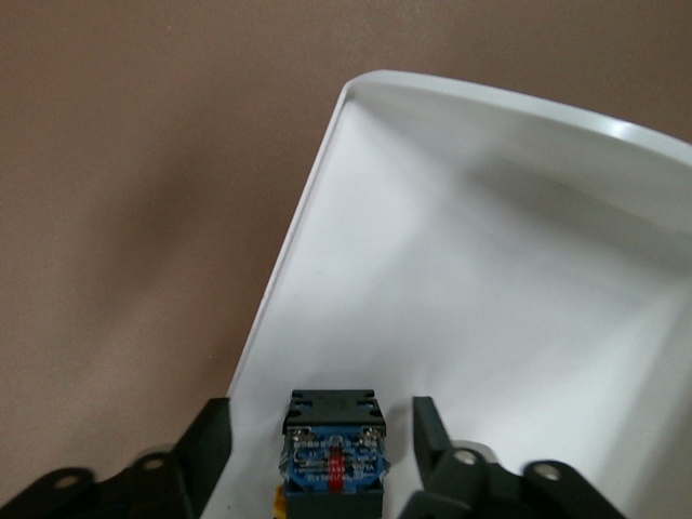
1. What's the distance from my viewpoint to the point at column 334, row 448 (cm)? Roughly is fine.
From the lens, the point at column 334, row 448 is about 13 cm away.
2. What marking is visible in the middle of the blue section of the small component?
A red vertical stripe
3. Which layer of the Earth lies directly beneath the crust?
The mantle
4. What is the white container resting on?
A brown surface
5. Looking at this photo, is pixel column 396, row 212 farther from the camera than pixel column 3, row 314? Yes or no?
no
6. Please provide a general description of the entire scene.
A white, shallow container with a raised rim lies on a plain brown surface. Two black gripper fingers reach in from the bottom edge of the photo, and between them is a small black and blue component with a red central part. Soft shadows fall across both the container and the surface.
